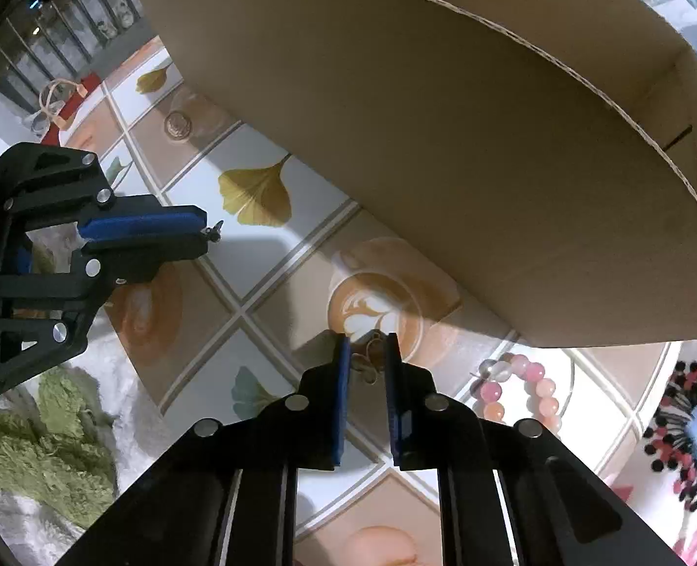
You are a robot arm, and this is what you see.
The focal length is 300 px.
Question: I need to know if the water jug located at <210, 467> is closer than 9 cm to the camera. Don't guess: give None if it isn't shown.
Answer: None

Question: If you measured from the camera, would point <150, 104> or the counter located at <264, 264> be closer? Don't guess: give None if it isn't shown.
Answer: The counter located at <264, 264>

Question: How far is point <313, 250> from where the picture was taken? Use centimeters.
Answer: Approx. 15.7 cm

